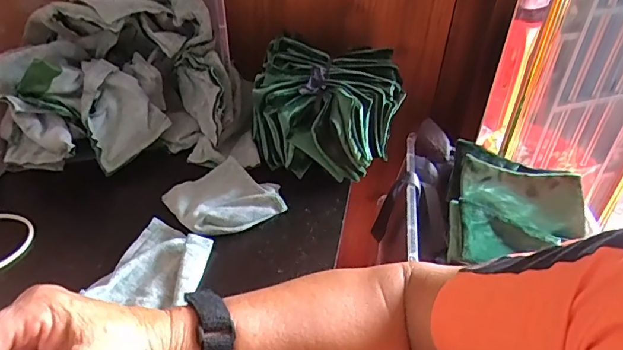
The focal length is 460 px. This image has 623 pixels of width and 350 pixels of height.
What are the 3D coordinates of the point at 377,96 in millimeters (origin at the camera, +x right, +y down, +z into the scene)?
(79, -94, 553)

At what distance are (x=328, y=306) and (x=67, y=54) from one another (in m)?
0.460

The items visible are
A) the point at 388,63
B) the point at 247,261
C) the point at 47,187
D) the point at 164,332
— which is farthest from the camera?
the point at 388,63

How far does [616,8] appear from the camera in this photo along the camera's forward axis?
681 millimetres

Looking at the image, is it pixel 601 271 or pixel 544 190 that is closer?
pixel 601 271

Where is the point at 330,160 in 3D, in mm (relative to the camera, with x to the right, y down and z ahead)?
(23, -17, 555)

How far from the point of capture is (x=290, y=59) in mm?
602

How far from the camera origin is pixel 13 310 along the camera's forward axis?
0.250 meters

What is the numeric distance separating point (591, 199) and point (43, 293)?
3.443 feet

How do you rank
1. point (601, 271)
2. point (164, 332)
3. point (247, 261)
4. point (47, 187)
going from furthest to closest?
point (47, 187), point (247, 261), point (164, 332), point (601, 271)

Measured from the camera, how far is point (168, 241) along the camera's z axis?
0.470m

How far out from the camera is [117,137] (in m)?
0.558

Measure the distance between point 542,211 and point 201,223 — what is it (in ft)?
1.418

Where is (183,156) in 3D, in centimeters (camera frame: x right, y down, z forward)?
(-17.0, -2.5, 61.7)

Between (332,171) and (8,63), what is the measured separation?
0.385 m

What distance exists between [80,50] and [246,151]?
243 millimetres

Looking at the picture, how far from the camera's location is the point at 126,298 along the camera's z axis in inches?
16.72

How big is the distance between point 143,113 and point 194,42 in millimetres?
115

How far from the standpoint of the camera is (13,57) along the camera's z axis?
0.517 meters

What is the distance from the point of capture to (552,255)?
0.933 ft

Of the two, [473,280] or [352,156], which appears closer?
[473,280]

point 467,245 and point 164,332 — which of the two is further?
point 467,245

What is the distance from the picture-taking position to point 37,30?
1.931 ft
